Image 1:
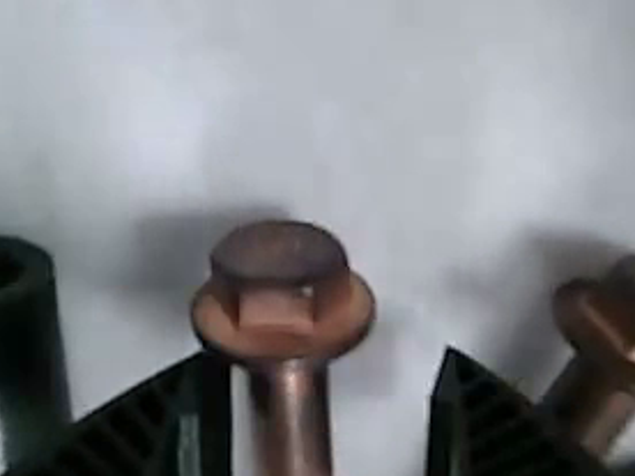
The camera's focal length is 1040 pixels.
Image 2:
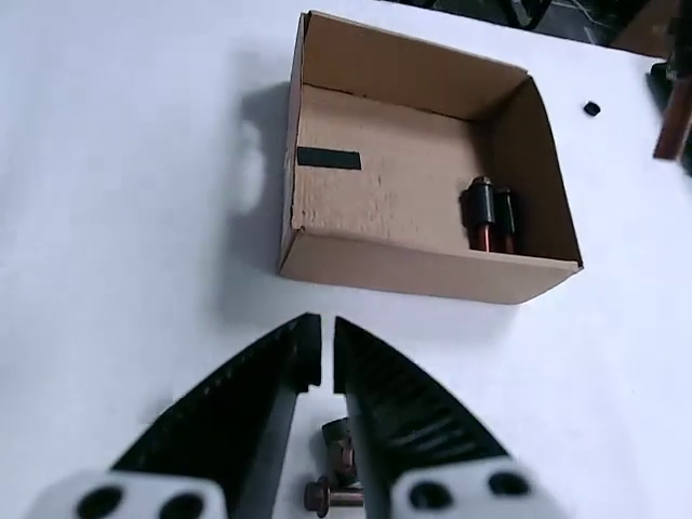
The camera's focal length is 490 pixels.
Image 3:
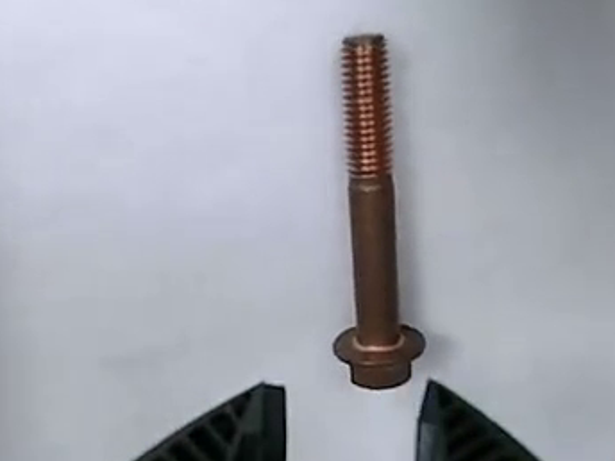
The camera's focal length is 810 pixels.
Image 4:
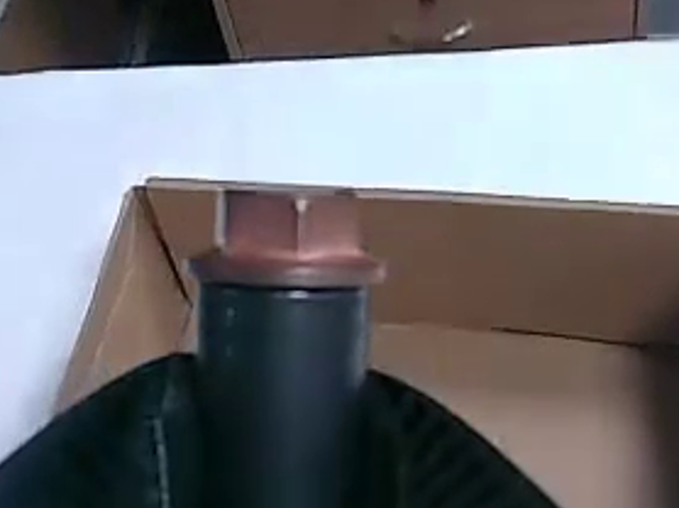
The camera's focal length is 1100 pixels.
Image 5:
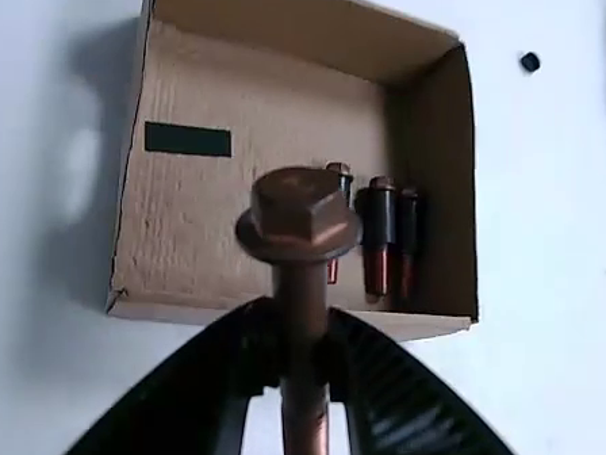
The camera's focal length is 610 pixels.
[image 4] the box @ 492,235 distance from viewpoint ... 33.0 cm
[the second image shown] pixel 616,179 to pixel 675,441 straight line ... 24.3 cm
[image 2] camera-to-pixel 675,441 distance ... 34.5 cm
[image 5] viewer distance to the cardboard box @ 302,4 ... 35.9 cm
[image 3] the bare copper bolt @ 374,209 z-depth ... 16.6 cm
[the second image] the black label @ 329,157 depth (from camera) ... 38.2 cm
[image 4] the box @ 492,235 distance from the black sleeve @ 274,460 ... 21.9 cm
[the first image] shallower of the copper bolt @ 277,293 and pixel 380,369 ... the copper bolt @ 277,293
